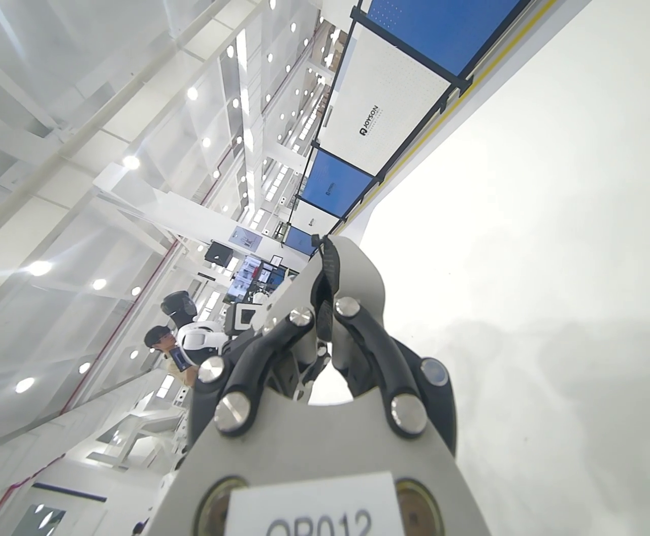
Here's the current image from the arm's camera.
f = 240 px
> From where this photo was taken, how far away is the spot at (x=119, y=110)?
4.13 metres.
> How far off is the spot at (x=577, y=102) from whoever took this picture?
0.21 metres.
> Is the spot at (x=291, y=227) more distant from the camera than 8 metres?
No.
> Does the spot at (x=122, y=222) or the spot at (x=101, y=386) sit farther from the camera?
The spot at (x=101, y=386).
